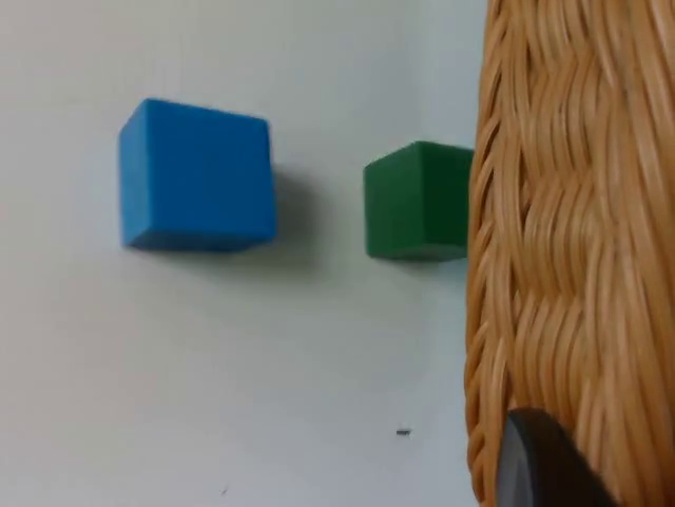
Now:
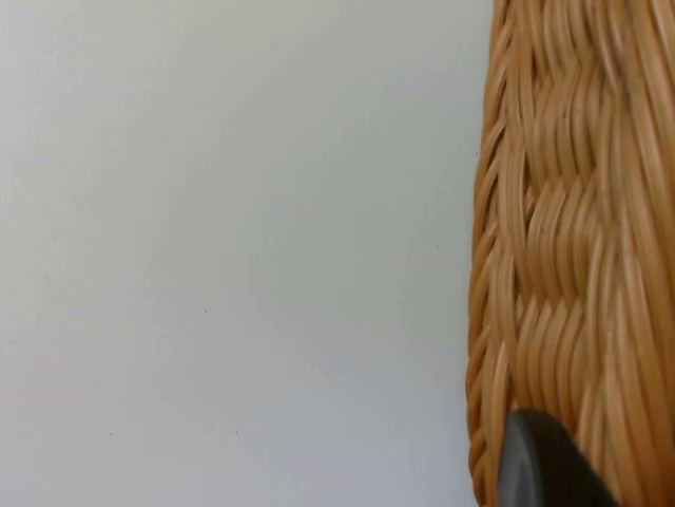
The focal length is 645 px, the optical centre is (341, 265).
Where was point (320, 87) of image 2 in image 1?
out of view
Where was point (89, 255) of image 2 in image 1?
out of view
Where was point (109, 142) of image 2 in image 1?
out of view
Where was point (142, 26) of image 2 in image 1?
out of view
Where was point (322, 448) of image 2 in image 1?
out of view
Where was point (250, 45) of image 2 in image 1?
out of view
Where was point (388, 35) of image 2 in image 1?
out of view
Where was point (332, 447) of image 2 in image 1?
out of view
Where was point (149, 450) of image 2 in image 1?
out of view
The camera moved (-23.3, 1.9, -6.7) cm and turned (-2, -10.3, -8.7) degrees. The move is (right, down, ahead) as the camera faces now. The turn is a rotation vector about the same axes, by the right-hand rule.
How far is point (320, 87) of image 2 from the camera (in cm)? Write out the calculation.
In image 1: out of view, so can't triangulate
Depth ≈ 28.8 cm
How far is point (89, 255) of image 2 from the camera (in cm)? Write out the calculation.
In image 1: out of view, so can't triangulate
Depth ≈ 25.2 cm
